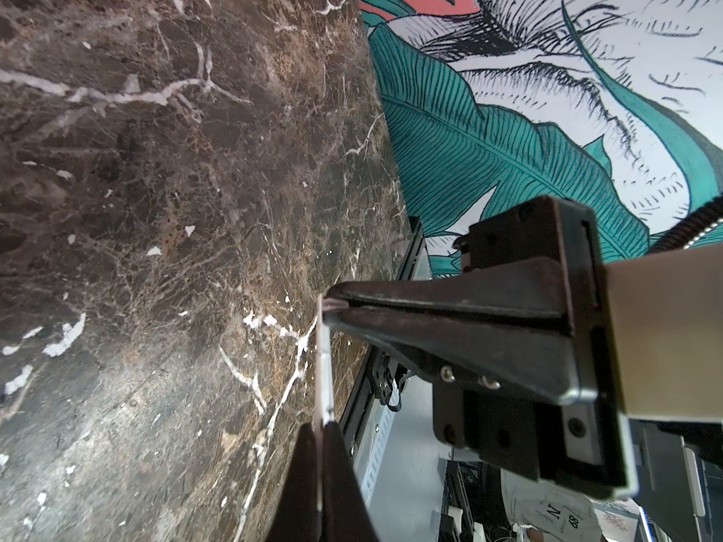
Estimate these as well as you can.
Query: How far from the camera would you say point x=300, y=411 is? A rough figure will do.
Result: about 11 inches
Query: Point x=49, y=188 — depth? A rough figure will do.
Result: about 5 inches
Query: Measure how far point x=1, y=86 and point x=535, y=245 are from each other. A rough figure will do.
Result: about 9 inches
